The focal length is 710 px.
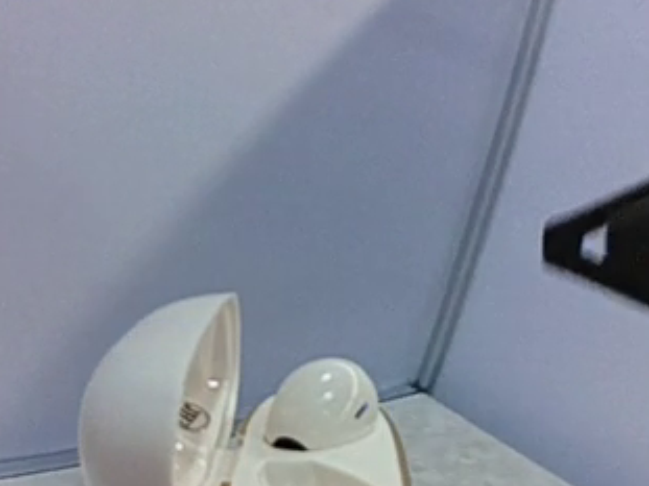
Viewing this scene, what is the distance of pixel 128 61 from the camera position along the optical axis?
0.58m

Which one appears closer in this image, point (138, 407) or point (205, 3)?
point (138, 407)

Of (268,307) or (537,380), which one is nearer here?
(268,307)

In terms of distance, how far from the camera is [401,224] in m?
0.93

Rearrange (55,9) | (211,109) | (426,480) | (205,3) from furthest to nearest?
(426,480) → (211,109) → (205,3) → (55,9)

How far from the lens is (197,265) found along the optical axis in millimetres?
717

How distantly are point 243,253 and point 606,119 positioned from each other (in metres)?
0.53

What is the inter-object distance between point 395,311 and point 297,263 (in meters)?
0.23

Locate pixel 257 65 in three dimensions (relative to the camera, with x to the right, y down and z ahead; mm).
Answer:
(-65, -174, 679)

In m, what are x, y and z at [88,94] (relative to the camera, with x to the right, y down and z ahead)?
(-0.198, -0.125, 0.567)

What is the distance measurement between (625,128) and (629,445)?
0.43 metres

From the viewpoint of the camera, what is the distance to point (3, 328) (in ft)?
1.91

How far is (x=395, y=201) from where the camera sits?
906mm

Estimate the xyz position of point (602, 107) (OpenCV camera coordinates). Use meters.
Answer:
(0.381, -0.185, 0.915)

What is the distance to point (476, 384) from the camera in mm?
1053

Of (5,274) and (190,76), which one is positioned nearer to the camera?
(5,274)

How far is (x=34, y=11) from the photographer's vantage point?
50.5cm

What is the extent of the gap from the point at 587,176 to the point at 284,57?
0.47m

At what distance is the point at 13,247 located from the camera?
22.22 inches

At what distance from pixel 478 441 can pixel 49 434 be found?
1.837ft

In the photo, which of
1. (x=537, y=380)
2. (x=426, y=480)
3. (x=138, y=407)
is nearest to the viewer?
(x=138, y=407)

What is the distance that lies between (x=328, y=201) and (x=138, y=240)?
0.25 metres

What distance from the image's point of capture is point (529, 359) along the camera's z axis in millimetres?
989
